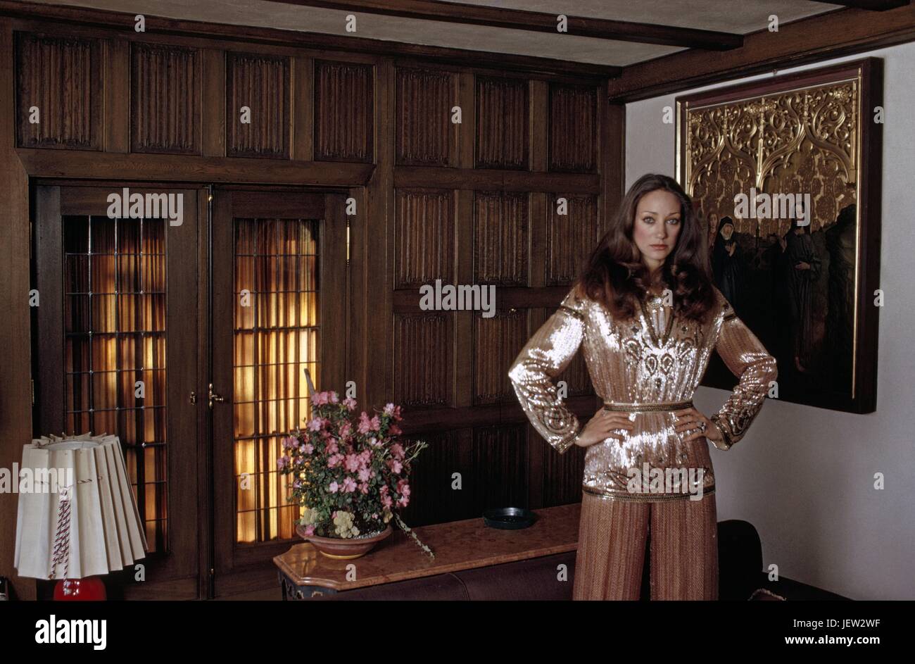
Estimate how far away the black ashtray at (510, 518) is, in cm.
340.6
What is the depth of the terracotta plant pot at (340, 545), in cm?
300.6
